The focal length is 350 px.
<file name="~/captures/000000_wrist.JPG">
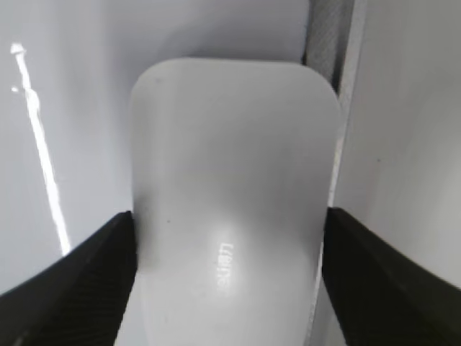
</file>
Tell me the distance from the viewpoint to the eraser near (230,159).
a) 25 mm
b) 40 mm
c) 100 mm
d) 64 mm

c

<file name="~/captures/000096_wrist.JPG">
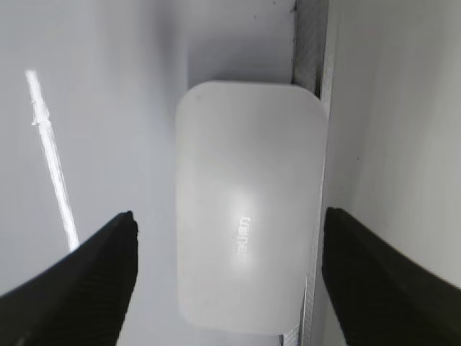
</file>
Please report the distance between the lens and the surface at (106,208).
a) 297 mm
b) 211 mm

b

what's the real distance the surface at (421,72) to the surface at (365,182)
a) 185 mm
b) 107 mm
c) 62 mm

c

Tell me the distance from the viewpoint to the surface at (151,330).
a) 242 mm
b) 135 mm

a

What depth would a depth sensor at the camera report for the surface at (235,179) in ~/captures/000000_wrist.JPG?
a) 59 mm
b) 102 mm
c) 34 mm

b

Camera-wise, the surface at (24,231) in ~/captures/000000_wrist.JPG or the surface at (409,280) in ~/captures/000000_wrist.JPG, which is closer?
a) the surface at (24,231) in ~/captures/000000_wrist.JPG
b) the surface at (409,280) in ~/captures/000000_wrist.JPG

b

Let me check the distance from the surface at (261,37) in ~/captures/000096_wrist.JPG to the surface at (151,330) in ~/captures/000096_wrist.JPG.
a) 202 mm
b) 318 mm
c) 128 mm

a

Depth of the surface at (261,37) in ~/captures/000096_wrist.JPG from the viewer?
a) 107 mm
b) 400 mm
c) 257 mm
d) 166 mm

d

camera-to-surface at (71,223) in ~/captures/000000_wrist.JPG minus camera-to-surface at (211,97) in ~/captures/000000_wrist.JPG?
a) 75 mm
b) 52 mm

a

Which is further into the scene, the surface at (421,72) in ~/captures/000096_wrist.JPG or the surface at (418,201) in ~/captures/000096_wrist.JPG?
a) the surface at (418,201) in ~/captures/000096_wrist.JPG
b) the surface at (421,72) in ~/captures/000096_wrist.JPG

a

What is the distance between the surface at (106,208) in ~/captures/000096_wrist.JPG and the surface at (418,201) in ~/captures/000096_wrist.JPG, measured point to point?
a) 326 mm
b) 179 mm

b

